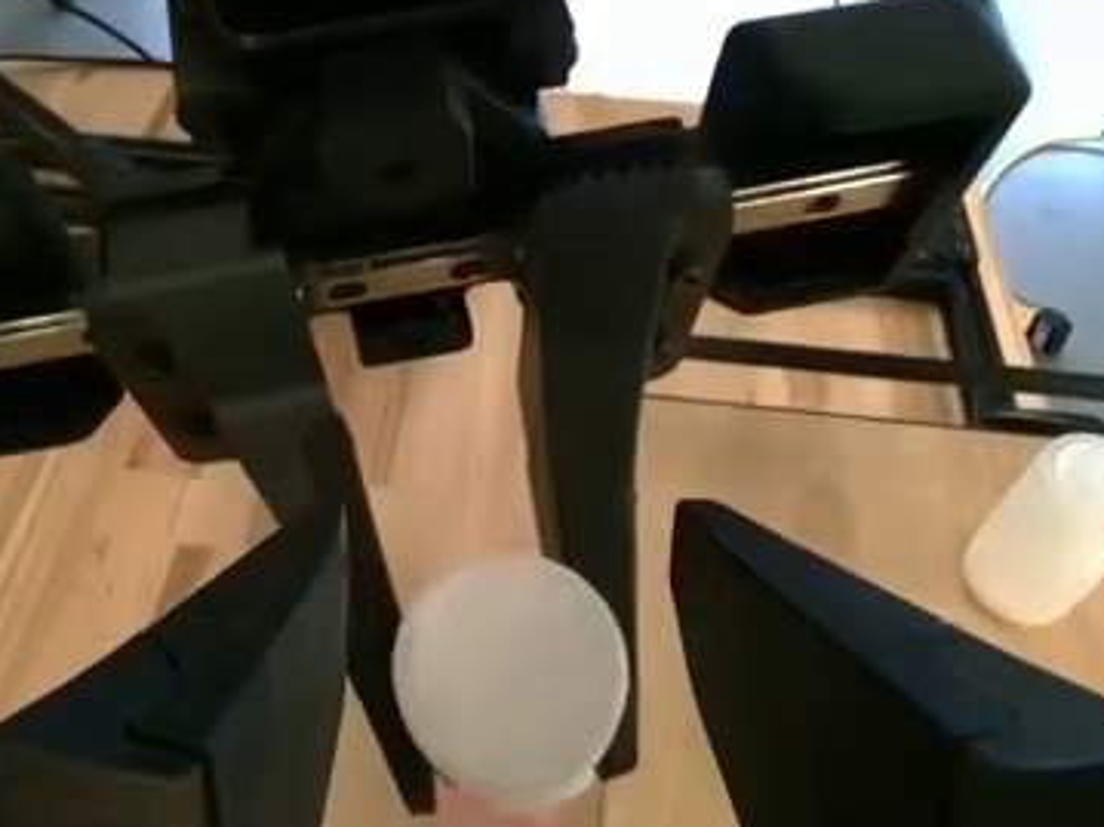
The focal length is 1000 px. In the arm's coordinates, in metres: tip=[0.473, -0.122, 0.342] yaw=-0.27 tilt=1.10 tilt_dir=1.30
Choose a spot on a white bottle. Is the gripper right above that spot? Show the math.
White bottle: pixel (1077, 508)
Where the gripper would land: (526, 559)
Offset right in the image ≈ 0.168 m
Offset up in the image ≈ 0.096 m
Image right, in the arm's axes = (cos(yaw), sin(yaw)) = (cos(-0.27), sin(-0.27)) = (0.964, -0.267)
Image up, in the arm's axes = (-sin(yaw), cos(yaw)) = (0.267, 0.964)
Move = offset right * image right + offset up * image up = 0.168 * (0.964, -0.267) + 0.096 * (0.267, 0.964) = (0.188, 0.048) m
New position = tip + move = (0.473, -0.122) + (0.188, 0.048) = (0.661, -0.074) m
Length of the move = sqrt(0.188^2 + 0.048^2) = 0.194 m
Lined up (within 0.02 m)? 0.194 >= 0.02, so no
